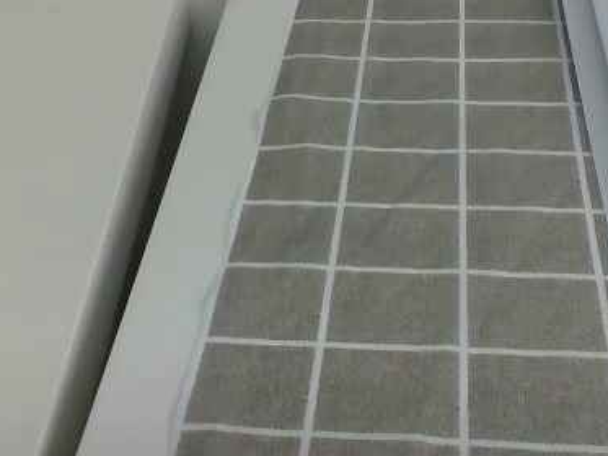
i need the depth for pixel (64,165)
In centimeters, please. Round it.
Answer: About 43 centimeters.
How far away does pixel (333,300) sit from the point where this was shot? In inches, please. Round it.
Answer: About 15 inches.
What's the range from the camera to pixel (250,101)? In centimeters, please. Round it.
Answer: About 48 centimeters.
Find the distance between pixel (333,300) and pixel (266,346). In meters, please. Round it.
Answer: About 0.03 meters.
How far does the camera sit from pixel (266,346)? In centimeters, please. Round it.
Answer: About 36 centimeters.
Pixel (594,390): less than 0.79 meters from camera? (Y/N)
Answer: Y.
